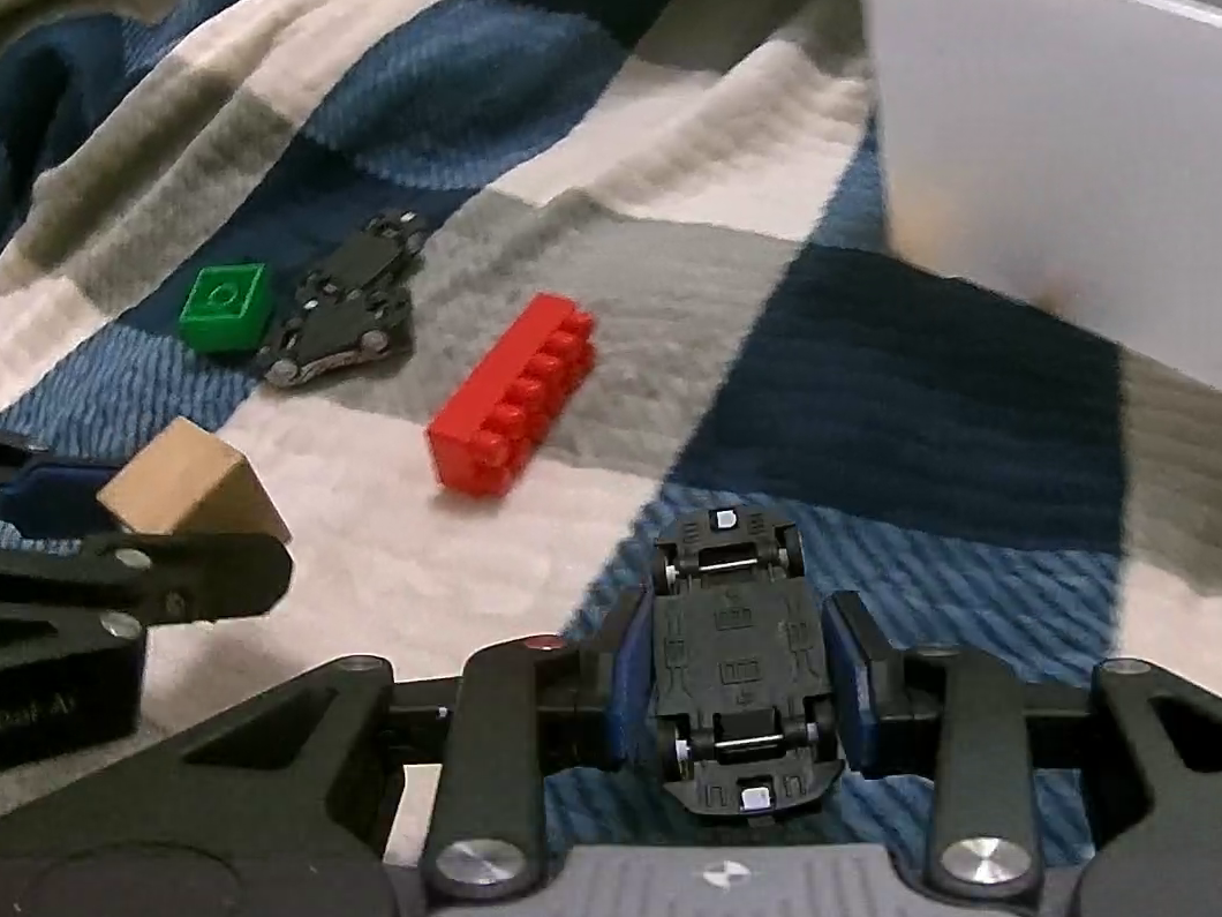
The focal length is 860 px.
Question: Is the red brick at (514,407) wider than what fits between fingers that open to 20 mm? (yes/no)
Answer: Yes

Question: The red brick at (514,407) stays put; to reach it, must the cube at (180,494) move farther from the camera or closer to it?
Answer: Farther

Question: the spot where the black toy car at (739,661) is: what camera-relative move (left/right, up/down, forward/back) gets the white plastic bin at (1189,177) there? No need to be exact.
Answer: 138 mm to the left, then 110 mm down, then 101 mm back

